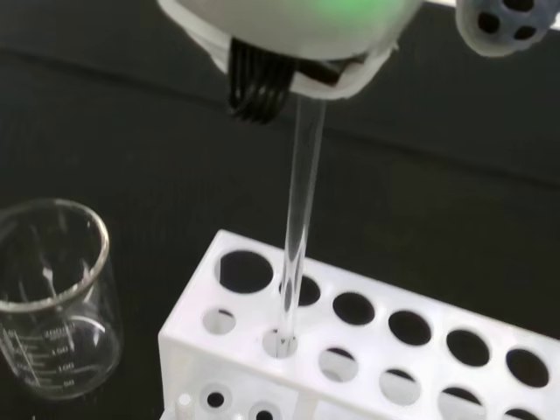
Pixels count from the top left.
The spot at pixel (338, 193) further away than the spot at pixel (112, 282)? Answer yes or no. -> Yes.
Which object has the greater depth, the spot at pixel (162, 234) or the spot at pixel (491, 122)? -> Of the spot at pixel (162, 234) and the spot at pixel (491, 122), the camera is farther from the spot at pixel (491, 122).
Who is nearer to the camera, the spot at pixel (143, 223) or the spot at pixel (430, 185)? -> In the comparison between the spot at pixel (143, 223) and the spot at pixel (430, 185), the closer to the camera is the spot at pixel (143, 223).
From the camera, how far is the spot at pixel (348, 178)? Answer in inches. -> The depth of the spot at pixel (348, 178) is 18.4 inches.
